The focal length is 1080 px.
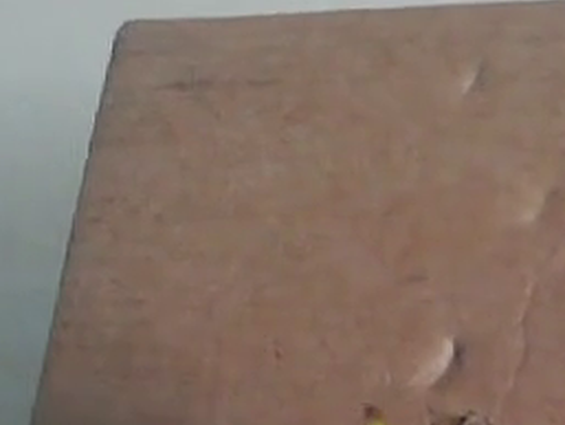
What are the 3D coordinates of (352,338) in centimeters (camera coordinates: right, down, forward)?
(1.1, 1.9, 16.6)

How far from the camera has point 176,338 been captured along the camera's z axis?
0.563 feet

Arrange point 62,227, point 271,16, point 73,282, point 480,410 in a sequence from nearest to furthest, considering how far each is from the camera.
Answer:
point 480,410
point 73,282
point 271,16
point 62,227

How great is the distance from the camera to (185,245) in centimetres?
18.0

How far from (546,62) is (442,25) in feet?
0.067

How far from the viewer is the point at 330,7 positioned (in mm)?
342

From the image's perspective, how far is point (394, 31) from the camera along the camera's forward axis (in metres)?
0.196

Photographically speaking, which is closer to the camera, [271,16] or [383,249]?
[383,249]

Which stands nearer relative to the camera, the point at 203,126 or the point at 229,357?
the point at 229,357

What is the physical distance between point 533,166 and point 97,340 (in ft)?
0.248

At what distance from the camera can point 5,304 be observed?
0.306 m

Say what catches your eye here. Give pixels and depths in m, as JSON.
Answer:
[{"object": "brown cardboard box", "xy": [546, 322], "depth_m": 0.161}]

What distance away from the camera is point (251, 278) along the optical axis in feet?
0.573

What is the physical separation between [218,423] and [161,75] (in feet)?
0.226

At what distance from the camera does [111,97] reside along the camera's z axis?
20.0 centimetres

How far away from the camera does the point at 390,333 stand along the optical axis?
0.165 m

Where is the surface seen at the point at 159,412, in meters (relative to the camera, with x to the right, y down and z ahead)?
(-0.019, 0.030, 0.166)
